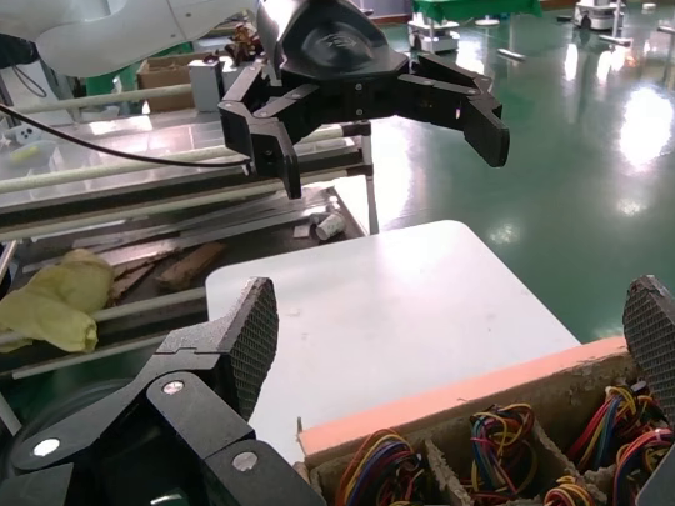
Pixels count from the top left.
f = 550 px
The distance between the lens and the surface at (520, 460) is 42 centimeters.
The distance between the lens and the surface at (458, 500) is 38 centimeters.
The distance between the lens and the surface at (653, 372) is 12 centimeters.
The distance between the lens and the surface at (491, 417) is 41 centimeters.
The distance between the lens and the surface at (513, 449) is 42 centimeters.
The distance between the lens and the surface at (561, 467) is 40 centimeters.
